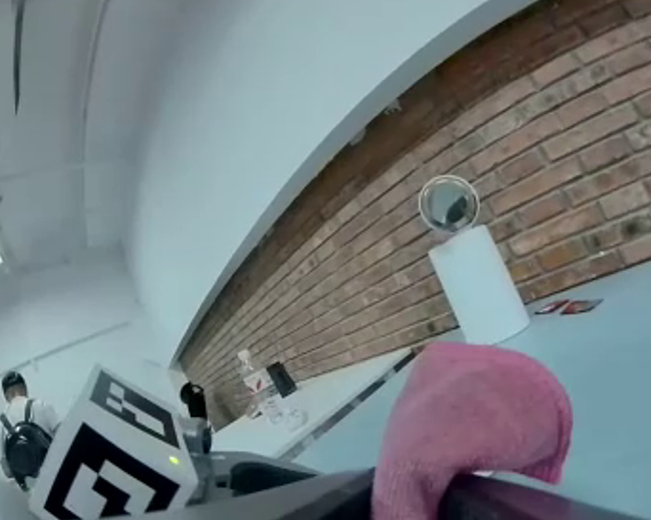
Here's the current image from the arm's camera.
Question: What's the z-distance of the soft pink cloth from the camera? Tell me briefly. If it isn't there, say "NOT_FOUND".
Answer: The camera is 73 mm from the soft pink cloth.

